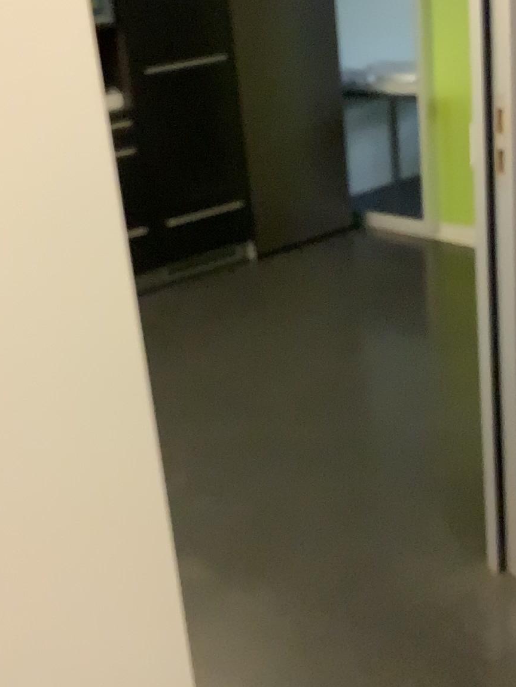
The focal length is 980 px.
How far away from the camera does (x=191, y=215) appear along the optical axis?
4.72 m

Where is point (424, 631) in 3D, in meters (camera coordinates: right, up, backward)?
(0.36, -0.63, -2.19)

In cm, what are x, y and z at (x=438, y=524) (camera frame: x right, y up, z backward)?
(46, -47, -258)

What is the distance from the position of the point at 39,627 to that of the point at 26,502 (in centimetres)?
18

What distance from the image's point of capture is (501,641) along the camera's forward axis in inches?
84.3

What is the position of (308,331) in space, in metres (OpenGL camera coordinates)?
(0.21, 0.05, -4.03)

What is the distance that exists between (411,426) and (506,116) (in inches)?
54.8

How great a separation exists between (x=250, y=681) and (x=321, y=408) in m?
1.35

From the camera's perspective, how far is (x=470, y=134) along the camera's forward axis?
405cm

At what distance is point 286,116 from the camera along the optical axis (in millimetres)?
4919

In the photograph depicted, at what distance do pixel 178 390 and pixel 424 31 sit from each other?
7.64ft

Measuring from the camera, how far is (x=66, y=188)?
1.29m

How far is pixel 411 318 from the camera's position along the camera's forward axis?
13.3 feet

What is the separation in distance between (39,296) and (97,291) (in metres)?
0.10

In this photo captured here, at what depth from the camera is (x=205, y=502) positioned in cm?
281

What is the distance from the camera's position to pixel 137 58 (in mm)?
4326

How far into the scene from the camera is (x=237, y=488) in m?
2.86
